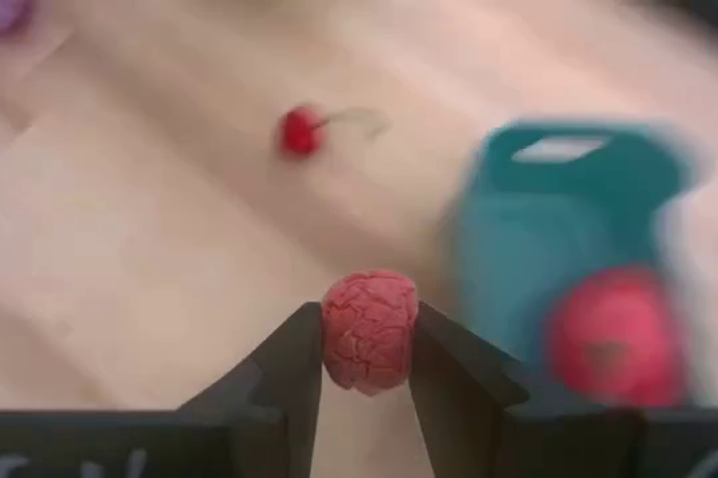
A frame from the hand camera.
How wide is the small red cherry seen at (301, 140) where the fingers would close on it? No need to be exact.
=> 2 centimetres
